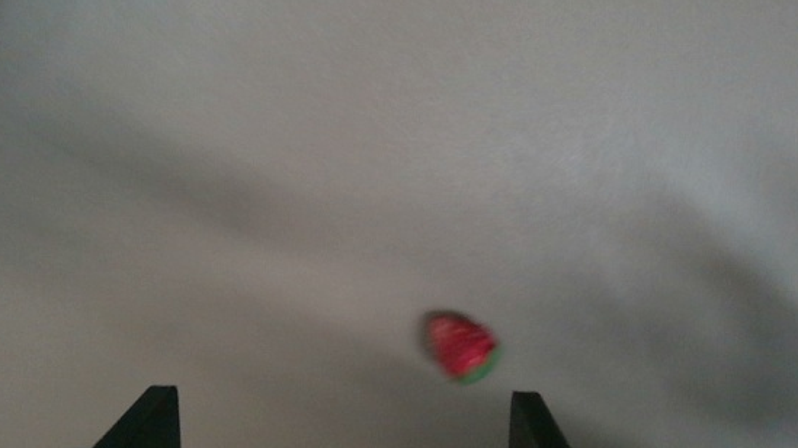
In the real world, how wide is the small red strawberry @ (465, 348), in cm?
Around 2.9cm, I'd say.

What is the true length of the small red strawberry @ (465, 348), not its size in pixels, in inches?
Roughly 1.6in.

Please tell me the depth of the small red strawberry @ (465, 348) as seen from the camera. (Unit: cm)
Looks like 29.2cm.

